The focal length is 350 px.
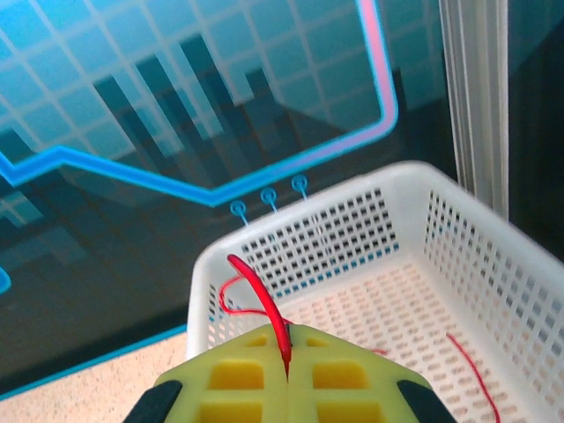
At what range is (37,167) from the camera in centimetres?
33.4

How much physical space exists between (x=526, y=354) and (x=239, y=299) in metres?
0.256

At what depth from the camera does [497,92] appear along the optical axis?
0.302 meters

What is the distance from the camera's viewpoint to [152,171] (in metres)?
0.350

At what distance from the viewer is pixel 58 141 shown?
323 millimetres

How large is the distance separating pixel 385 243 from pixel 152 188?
261 mm

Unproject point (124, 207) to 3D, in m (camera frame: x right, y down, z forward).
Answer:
(-0.170, -0.008, 0.367)

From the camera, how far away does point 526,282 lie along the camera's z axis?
231 mm

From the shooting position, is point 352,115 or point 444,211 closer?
point 444,211

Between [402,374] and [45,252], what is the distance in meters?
0.432

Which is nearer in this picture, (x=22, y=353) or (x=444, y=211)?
(x=444, y=211)

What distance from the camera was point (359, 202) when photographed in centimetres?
37.1

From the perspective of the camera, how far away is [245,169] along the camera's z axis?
360mm

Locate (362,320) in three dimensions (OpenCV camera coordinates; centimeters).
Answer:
(8.1, 10.7, 35.1)

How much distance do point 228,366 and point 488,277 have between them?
268mm

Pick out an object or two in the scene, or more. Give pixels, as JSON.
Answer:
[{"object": "red cable", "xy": [258, 291]}]

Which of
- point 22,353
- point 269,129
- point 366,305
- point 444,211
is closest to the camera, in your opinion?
point 444,211

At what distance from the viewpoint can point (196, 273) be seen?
1.150 feet
